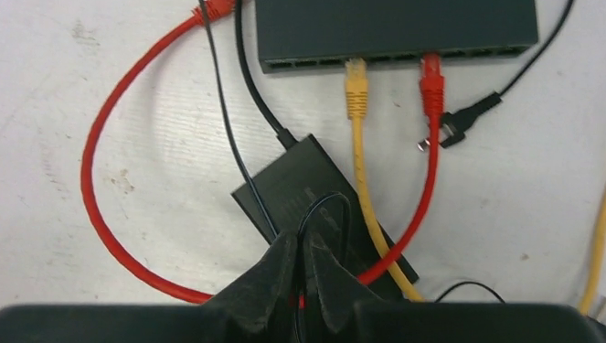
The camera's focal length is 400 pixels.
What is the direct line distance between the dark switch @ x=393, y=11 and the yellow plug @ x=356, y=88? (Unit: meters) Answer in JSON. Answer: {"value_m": 0.047}
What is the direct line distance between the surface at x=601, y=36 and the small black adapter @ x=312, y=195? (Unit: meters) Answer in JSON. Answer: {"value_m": 0.215}
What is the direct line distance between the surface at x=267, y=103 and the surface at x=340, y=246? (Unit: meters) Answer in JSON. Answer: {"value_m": 0.103}
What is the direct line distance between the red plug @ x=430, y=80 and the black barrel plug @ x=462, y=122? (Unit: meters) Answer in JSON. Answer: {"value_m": 0.032}
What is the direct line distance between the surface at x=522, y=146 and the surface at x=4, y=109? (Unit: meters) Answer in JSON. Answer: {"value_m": 0.340}
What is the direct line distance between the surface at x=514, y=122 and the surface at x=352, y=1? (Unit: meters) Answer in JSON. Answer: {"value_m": 0.130}
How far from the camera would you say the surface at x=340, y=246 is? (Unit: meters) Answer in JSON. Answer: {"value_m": 0.221}
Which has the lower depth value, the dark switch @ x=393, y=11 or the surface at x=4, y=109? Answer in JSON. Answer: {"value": "dark switch @ x=393, y=11"}
